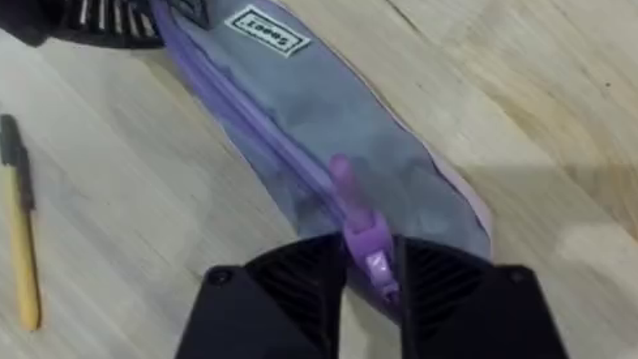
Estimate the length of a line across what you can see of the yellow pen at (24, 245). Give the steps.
Physical size ≈ 14.8 cm
Edges: (8, 115), (35, 329)
Size in the image = √((35 − 8)² + (329 − 115)²) = 216 px
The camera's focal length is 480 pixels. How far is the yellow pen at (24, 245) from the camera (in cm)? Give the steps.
Distance = focal length × physical size / size in the image = 480 × 14.8 / 216 = 32.9 cm
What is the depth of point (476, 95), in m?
0.282
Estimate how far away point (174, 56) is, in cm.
21.6
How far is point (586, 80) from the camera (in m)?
0.273
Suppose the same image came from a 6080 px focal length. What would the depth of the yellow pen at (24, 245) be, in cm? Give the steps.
Distance = focal length × physical size / size in the image = 6080 × 14.8 / 216 = 416.6 cm
